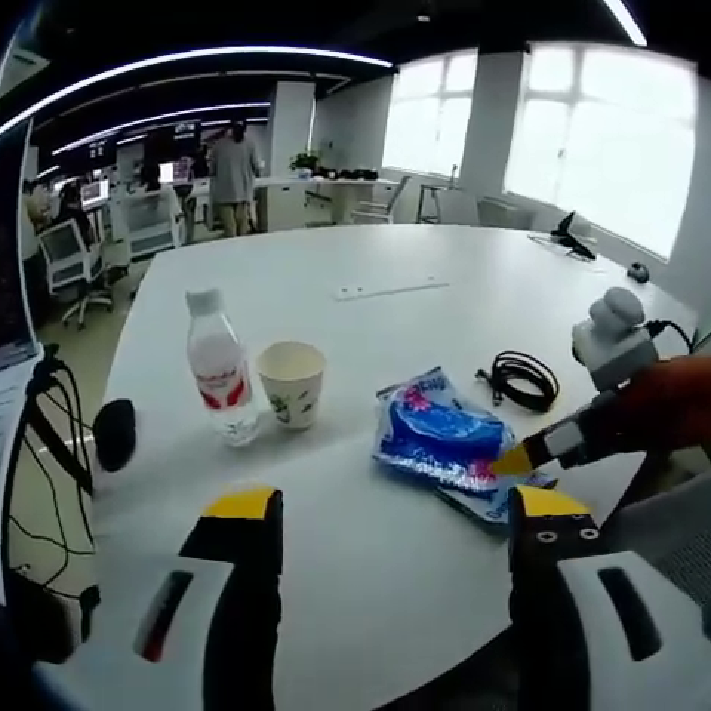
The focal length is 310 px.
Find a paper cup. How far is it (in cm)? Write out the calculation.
Position in the image: (289, 363)
Edge pixels: (280, 425), (294, 343)
Apparent size = sqrt((294 - 280)**2 + (425 - 343)**2) = 83 px
Actual size ~ 9.1 cm
Depth = focal length * actual size / apparent size = 310 * 9.1 / 83 = 34.0 cm
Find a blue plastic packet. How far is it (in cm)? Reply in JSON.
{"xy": [437, 437], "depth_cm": 30.6}
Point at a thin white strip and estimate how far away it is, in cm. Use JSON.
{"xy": [256, 104], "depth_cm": 422.3}
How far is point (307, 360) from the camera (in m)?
0.32
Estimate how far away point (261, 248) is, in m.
0.83
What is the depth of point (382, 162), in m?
4.34
